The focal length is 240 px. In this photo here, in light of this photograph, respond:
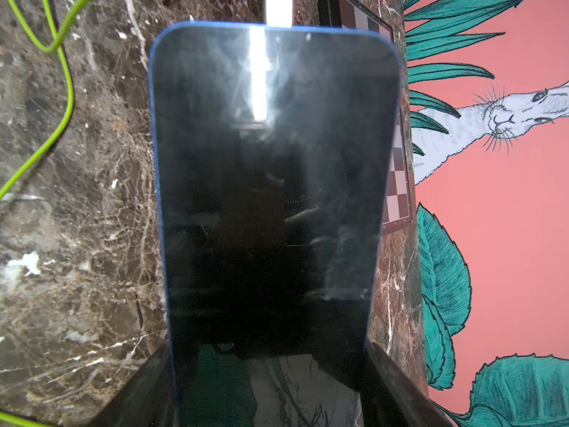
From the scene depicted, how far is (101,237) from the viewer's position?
0.138 metres

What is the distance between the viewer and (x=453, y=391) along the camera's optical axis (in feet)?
1.553

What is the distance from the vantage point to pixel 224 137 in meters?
0.068

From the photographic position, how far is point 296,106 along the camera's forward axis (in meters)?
0.069

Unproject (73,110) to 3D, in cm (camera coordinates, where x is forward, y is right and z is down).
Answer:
(13.3, -12.6, -5.7)

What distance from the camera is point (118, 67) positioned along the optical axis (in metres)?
0.151

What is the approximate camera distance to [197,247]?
0.073m

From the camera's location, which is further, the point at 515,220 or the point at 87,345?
the point at 515,220

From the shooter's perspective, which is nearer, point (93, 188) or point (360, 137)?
point (360, 137)

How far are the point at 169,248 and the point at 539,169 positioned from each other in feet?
1.769

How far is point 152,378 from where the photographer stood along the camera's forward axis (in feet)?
0.228

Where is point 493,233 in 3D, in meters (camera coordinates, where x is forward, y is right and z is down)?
(0.436, 0.351, 0.032)

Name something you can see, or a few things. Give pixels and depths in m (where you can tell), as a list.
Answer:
- thin yellow-green earphone cord (69,96)
- glossy dark screen (270,185): 0.073 m

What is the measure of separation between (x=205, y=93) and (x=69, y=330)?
0.490 ft

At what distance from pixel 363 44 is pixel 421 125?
522mm

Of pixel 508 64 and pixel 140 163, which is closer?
pixel 140 163

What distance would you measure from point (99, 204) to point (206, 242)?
11.2 centimetres

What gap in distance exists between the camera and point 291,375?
8.8 cm
